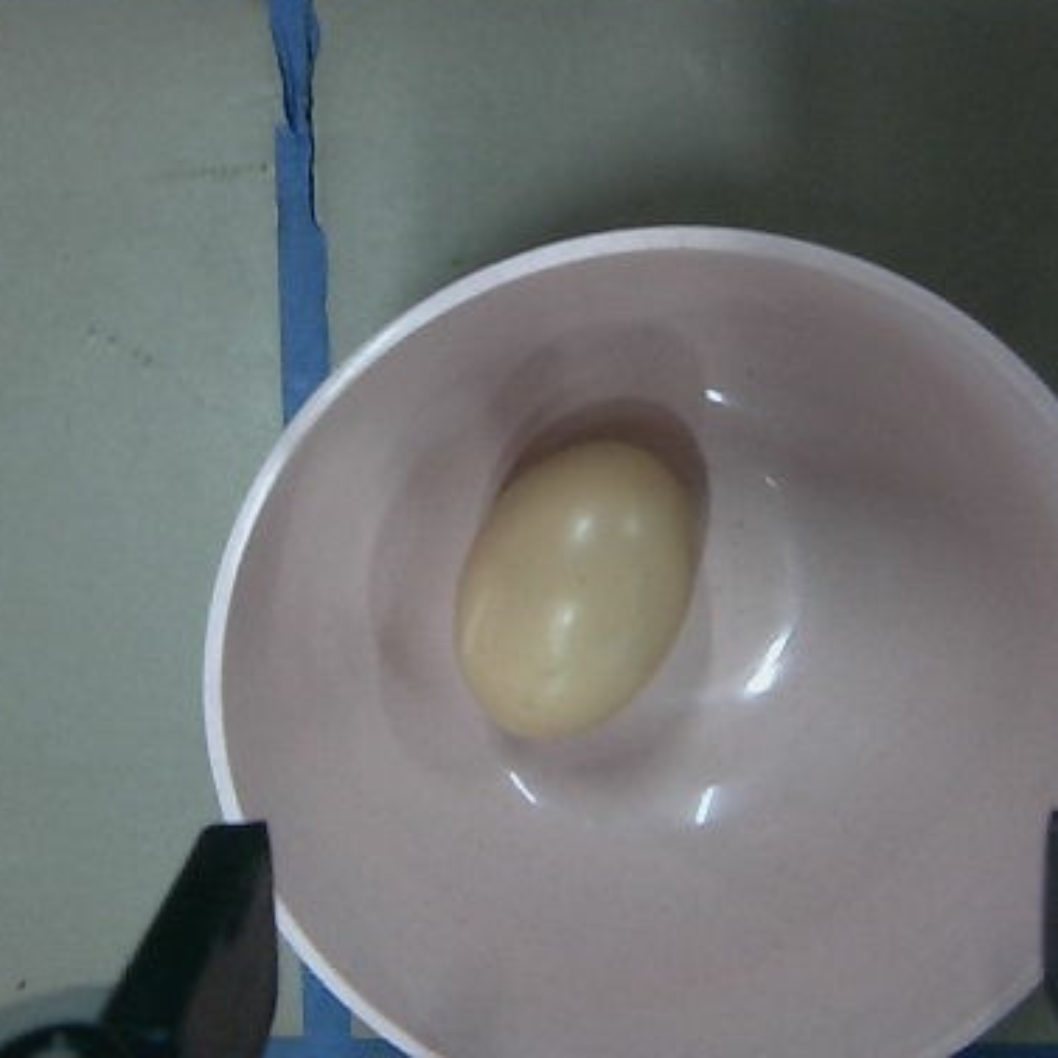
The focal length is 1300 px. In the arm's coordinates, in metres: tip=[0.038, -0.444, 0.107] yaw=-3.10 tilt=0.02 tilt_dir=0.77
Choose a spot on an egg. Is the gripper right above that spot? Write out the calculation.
Egg: pixel (582, 559)
Spot straight below the gripper: (625, 643)
Gap right in the image: about -0.007 m
Gap up in the image: about 0.015 m
Image right, in the arm's axes = (cos(yaw), sin(yaw)) = (cos(-3.10), sin(-3.10)) = (-0.999, -0.042)
Image up, in the arm's axes = (-sin(yaw), cos(yaw)) = (0.042, -0.999)
Move = gap right * image right + gap up * image up = -0.007 * (-0.999, -0.042) + 0.015 * (0.042, -0.999) = (0.008, -0.015) m
Target = tip + move = (0.038, -0.444) + (0.008, -0.015) = (0.046, -0.459) m
Length of the move = sqrt(0.008^2 + (-0.015)^2) = 0.017 m
Lined up (within 0.02 m)? 0.017 < 0.02, so yes
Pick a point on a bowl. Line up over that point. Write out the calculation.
Bowl: pixel (781, 860)
Spot straight below the gripper: (625, 643)
Gap right in the image: about 0.030 m
Gap up in the image: about -0.046 m
Image right, in the arm's axes = (cos(yaw), sin(yaw)) = (cos(-3.10), sin(-3.10)) = (-0.999, -0.042)
Image up, in the arm's axes = (-sin(yaw), cos(yaw)) = (0.042, -0.999)
Move = gap right * image right + gap up * image up = 0.030 * (-0.999, -0.042) + (-0.046) * (0.042, -0.999) = (-0.032, 0.045) m
Target = tip + move = (0.038, -0.444) + (-0.032, 0.045) = (0.006, -0.399) m
Length of the move = sqrt((-0.032)^2 + 0.045^2) = 0.055 m
Lined up already (within 0.02 m)? 0.055 >= 0.02, so no
